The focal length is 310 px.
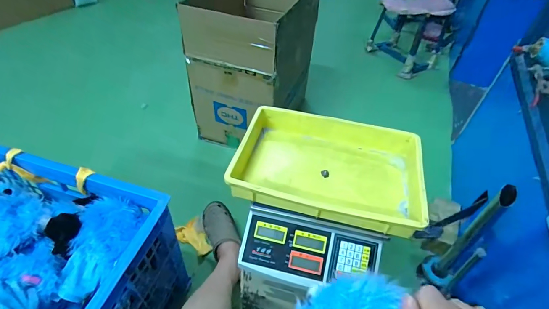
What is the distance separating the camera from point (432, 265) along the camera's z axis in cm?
98.5

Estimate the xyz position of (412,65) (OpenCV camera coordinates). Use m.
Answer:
(0.808, -0.522, 1.827)

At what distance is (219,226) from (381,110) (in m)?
1.637

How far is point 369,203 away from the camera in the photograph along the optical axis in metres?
0.618

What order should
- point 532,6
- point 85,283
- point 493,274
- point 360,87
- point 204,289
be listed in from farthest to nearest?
point 360,87 → point 532,6 → point 493,274 → point 204,289 → point 85,283

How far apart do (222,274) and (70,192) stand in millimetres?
454

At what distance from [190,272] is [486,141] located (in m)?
1.243

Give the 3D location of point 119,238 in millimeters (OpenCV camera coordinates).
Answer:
(-309, 166, 620)

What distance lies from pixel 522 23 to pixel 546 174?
1329mm

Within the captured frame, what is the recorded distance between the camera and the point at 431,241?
1.084m

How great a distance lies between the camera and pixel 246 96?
1148 mm

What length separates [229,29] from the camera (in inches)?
40.28

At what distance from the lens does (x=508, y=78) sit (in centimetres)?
117.3

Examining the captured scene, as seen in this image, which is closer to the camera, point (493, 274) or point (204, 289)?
point (204, 289)

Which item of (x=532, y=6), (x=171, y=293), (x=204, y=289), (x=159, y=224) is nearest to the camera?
(x=159, y=224)

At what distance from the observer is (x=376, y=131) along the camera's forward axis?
0.708 metres

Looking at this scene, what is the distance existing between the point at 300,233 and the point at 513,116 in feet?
3.391

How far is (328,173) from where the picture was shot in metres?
0.651

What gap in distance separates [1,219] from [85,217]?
158 millimetres

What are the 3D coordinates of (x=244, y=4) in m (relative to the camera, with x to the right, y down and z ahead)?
(-0.141, -0.700, 1.460)

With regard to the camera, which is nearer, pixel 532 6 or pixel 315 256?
pixel 315 256

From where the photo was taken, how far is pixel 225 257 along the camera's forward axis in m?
0.876

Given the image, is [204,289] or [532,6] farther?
[532,6]
